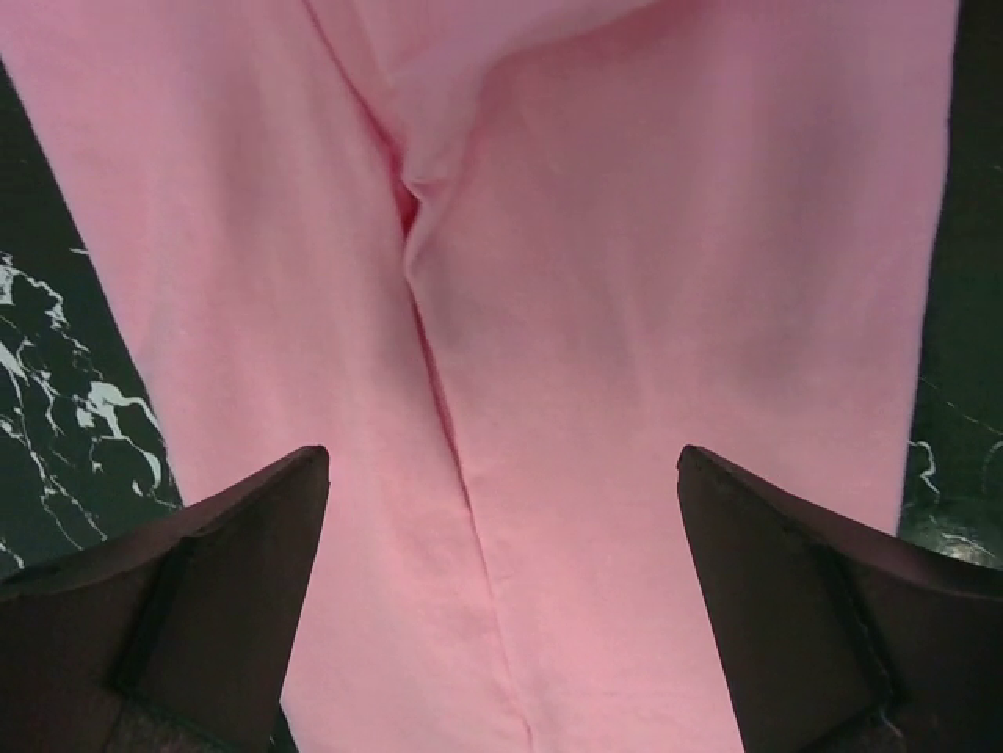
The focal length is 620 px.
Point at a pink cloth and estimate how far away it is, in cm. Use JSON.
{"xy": [663, 250], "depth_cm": 15.3}
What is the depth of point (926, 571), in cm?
7.4
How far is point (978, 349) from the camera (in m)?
0.15
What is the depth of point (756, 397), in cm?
16.8
